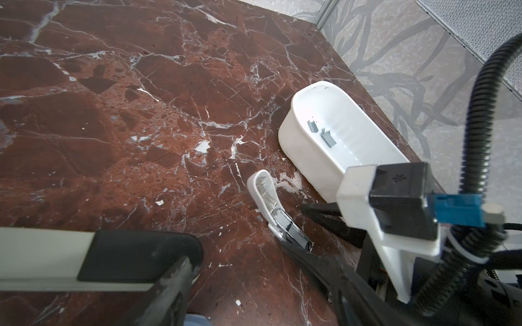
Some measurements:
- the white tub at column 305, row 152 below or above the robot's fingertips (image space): above
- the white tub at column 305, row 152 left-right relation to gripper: right
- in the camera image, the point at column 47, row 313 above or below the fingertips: below
